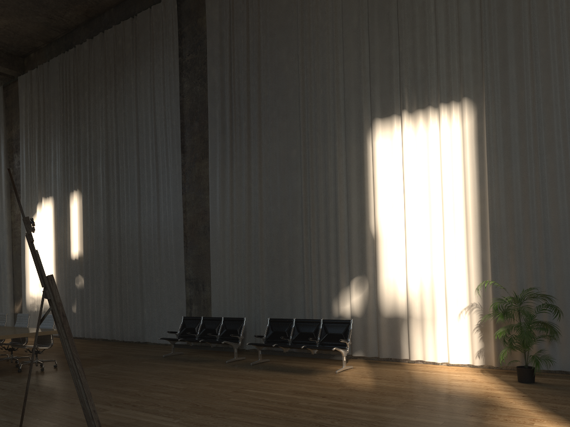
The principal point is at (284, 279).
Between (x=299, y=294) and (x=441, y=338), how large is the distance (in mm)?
2955

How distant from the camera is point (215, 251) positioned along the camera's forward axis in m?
11.2

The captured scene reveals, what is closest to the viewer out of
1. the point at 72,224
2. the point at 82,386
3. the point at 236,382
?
the point at 82,386

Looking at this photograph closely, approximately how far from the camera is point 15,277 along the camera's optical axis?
16893 mm

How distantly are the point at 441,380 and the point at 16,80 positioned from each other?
1715cm

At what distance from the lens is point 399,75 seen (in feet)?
28.6

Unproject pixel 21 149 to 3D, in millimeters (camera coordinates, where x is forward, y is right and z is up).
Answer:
(16268, -8747, 4320)

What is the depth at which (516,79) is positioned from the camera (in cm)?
759

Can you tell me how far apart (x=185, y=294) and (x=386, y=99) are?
6.47 m

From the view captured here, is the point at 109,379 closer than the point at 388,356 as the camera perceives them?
Yes

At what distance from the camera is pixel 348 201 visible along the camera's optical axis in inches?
363

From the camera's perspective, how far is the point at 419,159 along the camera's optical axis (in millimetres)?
8451

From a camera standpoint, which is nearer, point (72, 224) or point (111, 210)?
point (111, 210)

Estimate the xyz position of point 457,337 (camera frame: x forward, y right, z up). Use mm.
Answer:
(8113, 2857, -966)

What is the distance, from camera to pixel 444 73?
8.21 meters

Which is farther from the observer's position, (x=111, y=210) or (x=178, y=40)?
(x=111, y=210)

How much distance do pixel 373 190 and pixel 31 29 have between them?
1233cm

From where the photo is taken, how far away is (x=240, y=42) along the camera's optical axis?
426 inches

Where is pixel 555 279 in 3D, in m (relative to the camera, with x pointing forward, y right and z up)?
(7.31, 4.04, -0.01)

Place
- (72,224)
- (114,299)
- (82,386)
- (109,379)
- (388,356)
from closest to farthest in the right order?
1. (82,386)
2. (109,379)
3. (388,356)
4. (114,299)
5. (72,224)

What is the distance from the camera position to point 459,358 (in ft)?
26.5

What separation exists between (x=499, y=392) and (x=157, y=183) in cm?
940

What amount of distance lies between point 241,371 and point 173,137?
6.57m
